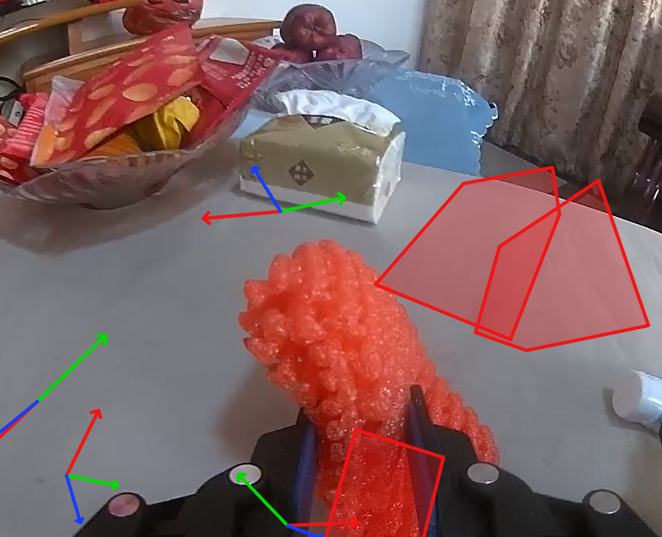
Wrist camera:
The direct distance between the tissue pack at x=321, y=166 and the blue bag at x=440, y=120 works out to 382 millimetres.
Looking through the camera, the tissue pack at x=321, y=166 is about 297 millimetres away.
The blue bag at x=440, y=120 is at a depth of 594 millimetres.
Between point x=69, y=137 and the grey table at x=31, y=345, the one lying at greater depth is point x=69, y=137.
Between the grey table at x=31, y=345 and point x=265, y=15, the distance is 1772 millimetres.
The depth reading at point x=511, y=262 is 285 millimetres.
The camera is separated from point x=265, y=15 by 1527 millimetres.
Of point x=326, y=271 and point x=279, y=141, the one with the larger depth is point x=279, y=141.
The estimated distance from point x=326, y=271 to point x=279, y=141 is 214 millimetres.
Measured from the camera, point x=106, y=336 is 210 millimetres away.
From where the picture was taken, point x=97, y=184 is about 251 millimetres away.
